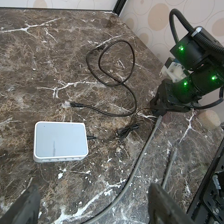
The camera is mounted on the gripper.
Distance the end effector must still advance to draw level with the thin black lead at (x=124, y=131)? In cm, please. Use a full sentence.
Along the tool axis, the thin black lead at (x=124, y=131) sits beyond the tool tip by 26.9 cm.
How far apart are the fingertips and the white switch at (x=60, y=141)? In cm, please. Use a full sentence.
The gap between the jaw tips and the white switch at (x=60, y=141) is about 22.1 cm.
left or right for the thin black lead at (x=124, y=131)
Use a full sentence.
To reach the thin black lead at (x=124, y=131), the hand has to go right.
